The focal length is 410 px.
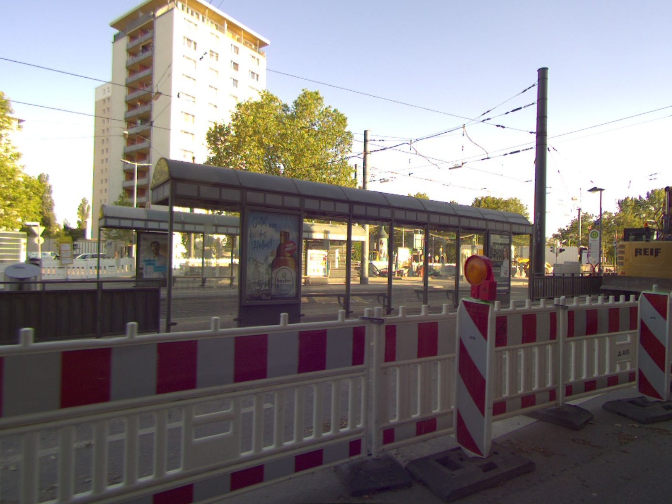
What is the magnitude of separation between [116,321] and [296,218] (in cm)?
378

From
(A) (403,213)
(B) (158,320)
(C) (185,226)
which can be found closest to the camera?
(B) (158,320)

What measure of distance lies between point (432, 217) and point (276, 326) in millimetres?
5410

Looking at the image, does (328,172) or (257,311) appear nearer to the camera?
(257,311)

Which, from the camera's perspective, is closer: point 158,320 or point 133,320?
point 133,320

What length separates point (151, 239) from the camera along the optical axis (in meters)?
17.0

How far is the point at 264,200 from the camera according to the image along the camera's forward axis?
834 centimetres

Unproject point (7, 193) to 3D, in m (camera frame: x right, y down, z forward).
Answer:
(-28.41, -4.88, 36.70)

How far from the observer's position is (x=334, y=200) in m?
9.33

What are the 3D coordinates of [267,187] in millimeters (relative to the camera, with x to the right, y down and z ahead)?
(-1375, -1238, 8342)

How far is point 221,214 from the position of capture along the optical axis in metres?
17.4

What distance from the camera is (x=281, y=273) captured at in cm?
855

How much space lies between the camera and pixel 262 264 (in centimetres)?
831

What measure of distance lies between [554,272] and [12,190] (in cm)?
3881

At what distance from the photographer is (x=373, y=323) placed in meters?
8.97

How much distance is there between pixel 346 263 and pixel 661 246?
43.0 ft

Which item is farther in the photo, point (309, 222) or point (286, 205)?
point (309, 222)

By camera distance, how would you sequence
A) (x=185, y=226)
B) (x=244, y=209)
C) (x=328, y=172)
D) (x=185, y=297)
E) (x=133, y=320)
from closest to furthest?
(x=133, y=320) → (x=244, y=209) → (x=185, y=297) → (x=185, y=226) → (x=328, y=172)

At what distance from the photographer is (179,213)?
642 inches

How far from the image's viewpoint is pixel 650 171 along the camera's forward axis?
27.6 m

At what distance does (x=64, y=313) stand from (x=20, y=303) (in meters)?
0.56

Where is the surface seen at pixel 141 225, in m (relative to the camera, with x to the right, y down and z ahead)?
(-7.14, -0.95, 15.42)

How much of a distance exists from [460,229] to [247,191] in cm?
877
